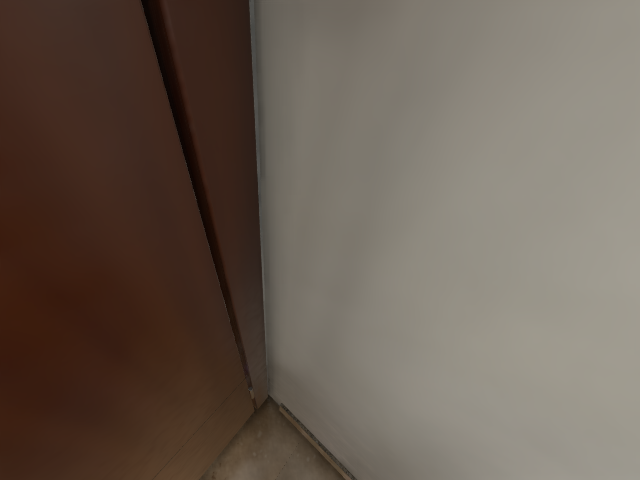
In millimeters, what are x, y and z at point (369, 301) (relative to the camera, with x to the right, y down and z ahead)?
(45, 56, 215)

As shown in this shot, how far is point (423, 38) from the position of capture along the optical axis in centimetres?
10.0

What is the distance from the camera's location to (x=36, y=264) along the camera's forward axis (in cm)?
12.1

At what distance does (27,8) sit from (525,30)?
172 mm

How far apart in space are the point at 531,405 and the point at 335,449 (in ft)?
2.141

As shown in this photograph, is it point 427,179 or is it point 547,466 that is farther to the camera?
point 547,466

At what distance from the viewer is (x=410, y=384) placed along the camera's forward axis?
0.804ft

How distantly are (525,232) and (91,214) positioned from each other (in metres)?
0.222

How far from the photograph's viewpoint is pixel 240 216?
219 mm

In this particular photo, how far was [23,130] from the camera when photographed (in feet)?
0.311

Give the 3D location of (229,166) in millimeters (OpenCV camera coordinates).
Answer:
(-68, -55, 180)

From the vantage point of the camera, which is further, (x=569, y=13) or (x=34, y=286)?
(x=34, y=286)

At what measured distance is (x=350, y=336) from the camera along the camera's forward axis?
0.270 meters

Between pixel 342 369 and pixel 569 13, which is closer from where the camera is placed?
pixel 569 13

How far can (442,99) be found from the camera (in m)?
0.107

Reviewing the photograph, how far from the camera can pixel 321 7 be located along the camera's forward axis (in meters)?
0.118

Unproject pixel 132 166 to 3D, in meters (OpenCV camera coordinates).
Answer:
(-0.104, -0.041, 0.132)

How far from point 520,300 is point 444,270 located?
40 millimetres

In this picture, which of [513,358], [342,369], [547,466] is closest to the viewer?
[513,358]

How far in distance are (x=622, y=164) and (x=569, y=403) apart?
14.9 cm

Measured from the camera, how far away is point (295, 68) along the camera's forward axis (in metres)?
0.143

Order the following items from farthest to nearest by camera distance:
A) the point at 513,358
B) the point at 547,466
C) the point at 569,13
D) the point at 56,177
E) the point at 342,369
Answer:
1. the point at 342,369
2. the point at 547,466
3. the point at 513,358
4. the point at 56,177
5. the point at 569,13

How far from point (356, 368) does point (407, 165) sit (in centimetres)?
26.7
